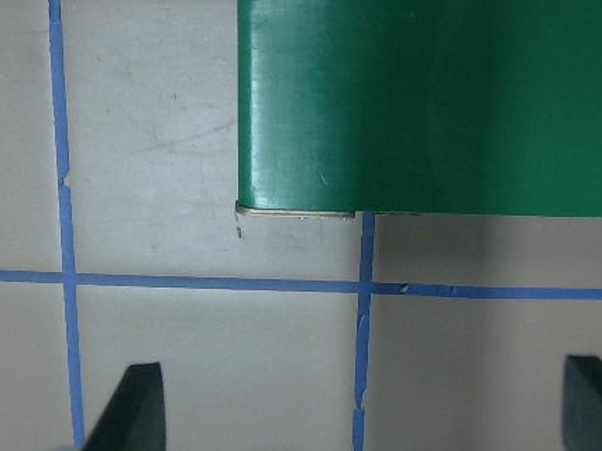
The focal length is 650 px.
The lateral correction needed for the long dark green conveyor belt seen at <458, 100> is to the right.
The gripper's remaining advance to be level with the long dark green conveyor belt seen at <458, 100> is 26.9 cm.
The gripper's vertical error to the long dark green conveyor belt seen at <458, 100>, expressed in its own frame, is 5.2 cm up.
